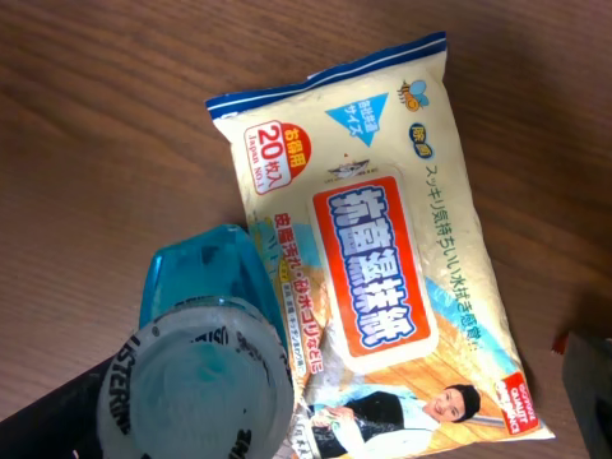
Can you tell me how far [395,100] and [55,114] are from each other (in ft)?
0.656

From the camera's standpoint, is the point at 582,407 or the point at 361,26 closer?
the point at 582,407

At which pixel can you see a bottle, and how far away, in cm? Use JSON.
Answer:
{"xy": [207, 364], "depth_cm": 7.6}

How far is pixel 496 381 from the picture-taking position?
0.194 meters

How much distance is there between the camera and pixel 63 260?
24.7 cm

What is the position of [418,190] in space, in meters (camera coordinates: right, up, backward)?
(0.057, 0.019, -0.203)

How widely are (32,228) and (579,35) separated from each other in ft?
1.179

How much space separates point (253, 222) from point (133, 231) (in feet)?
0.257

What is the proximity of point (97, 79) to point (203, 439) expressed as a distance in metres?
0.249

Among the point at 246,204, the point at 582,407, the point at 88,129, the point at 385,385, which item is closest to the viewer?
the point at 582,407

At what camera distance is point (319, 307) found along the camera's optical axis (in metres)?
0.206

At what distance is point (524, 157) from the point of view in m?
0.248

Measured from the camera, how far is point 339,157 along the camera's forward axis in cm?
20.7

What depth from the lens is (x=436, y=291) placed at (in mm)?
202

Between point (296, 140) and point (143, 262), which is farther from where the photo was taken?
point (143, 262)

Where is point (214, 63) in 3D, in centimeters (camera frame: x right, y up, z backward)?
(-5.5, 10.2, -25.8)

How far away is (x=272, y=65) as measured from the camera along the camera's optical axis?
0.257 meters

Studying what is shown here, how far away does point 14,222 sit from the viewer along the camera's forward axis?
9.85 inches
